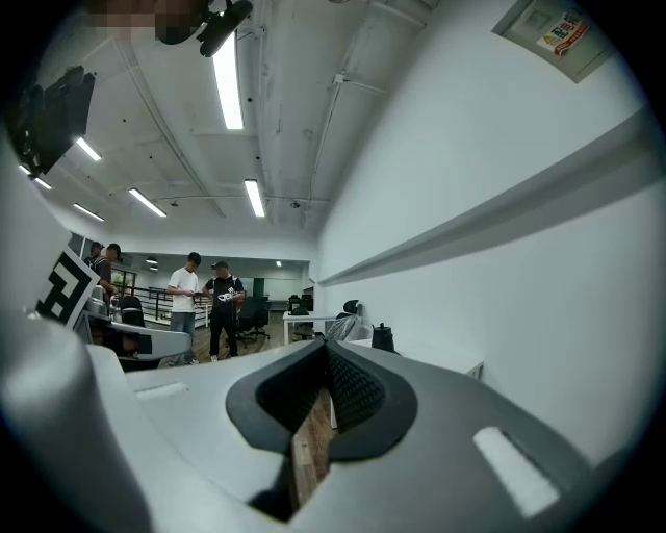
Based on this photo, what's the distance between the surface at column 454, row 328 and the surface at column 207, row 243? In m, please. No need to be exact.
5.6
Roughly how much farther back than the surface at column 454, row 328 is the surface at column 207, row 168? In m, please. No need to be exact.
1.6
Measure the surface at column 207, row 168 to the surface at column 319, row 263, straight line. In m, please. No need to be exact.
3.4
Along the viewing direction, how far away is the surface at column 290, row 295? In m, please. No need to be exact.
5.5
